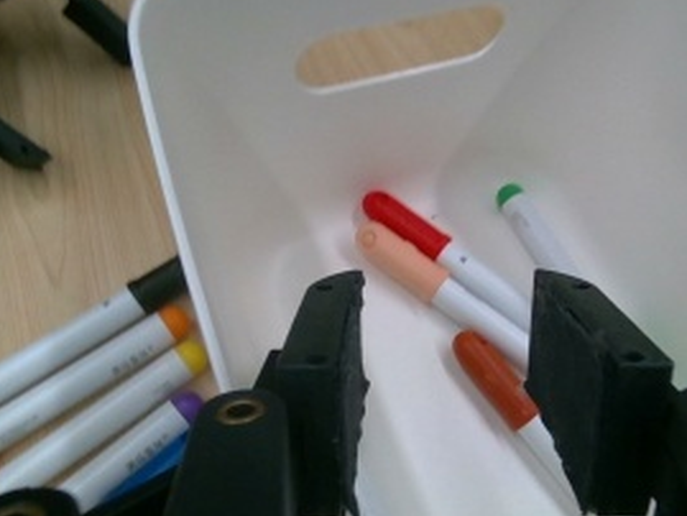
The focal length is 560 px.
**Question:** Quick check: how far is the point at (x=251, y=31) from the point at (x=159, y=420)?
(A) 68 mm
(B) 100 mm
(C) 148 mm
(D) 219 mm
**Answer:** C

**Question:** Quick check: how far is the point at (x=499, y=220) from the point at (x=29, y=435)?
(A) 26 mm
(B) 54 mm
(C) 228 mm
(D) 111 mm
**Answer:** C

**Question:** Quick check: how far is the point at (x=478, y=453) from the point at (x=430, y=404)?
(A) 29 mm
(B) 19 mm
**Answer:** A

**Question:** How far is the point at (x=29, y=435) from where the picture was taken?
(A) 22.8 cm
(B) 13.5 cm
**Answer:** A

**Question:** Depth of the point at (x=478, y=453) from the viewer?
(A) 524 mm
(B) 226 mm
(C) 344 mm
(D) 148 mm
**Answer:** B

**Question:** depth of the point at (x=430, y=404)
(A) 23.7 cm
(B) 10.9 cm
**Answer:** A

